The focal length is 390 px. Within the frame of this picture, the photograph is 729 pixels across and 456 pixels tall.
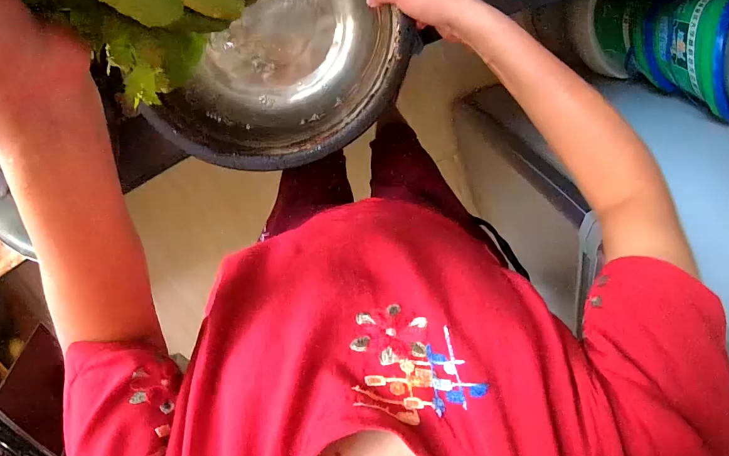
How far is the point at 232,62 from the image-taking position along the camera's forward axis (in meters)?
0.38

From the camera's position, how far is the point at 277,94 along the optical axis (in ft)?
1.30

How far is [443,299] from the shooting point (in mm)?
221

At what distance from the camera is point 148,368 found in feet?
0.65

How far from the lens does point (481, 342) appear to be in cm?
19.4

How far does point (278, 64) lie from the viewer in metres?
0.39

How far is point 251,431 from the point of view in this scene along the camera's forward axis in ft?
0.57

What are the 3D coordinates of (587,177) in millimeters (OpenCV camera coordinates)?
(178, -38, 267)

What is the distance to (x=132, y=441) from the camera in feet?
0.53

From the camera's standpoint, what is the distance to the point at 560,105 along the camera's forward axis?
260 millimetres
